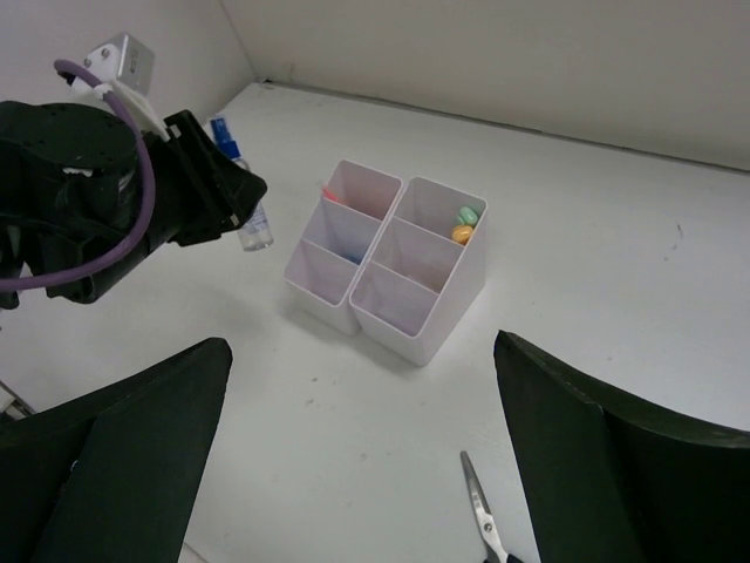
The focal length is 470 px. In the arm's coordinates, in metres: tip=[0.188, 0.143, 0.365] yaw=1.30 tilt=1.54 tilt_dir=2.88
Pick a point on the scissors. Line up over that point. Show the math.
Scissors: pixel (488, 519)
Spot straight below the gripper: (447, 538)
Error right in the picture ≈ 0.038 m
Error up in the picture ≈ 0.015 m
Picture right, in the arm's axes = (cos(yaw), sin(yaw)) = (cos(1.30), sin(1.30)) = (0.267, 0.964)
Picture up, in the arm's axes = (-sin(yaw), cos(yaw)) = (-0.964, 0.267)
Move = error right × picture right + error up × picture up = 0.038 × (0.267, 0.964) + 0.015 × (-0.964, 0.267) = (-0.004, 0.041) m
New position = tip + move = (0.188, 0.143) + (-0.004, 0.041) = (0.184, 0.184) m
Length of the move = √((-0.004)² + 0.041²) = 0.041 m
Lined up before the move (within 0.02 m)? 0.041 ≥ 0.02, so no
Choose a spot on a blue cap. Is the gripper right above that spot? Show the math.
Blue cap: pixel (217, 126)
Spot straight below the gripper: (447, 538)
Error right in the picture ≈ -0.161 m
Error up in the picture ≈ 0.301 m
Picture right, in the arm's axes = (cos(yaw), sin(yaw)) = (cos(1.30), sin(1.30)) = (0.267, 0.964)
Picture up, in the arm's axes = (-sin(yaw), cos(yaw)) = (-0.964, 0.267)
Move = error right × picture right + error up × picture up = -0.161 × (0.267, 0.964) + 0.301 × (-0.964, 0.267) = (-0.333, -0.075) m
New position = tip + move = (0.188, 0.143) + (-0.333, -0.075) = (-0.145, 0.068) m
Length of the move = √((-0.333)² + (-0.075)²) = 0.341 m
Lined up (within 0.02 m)? 0.341 ≥ 0.02, so no
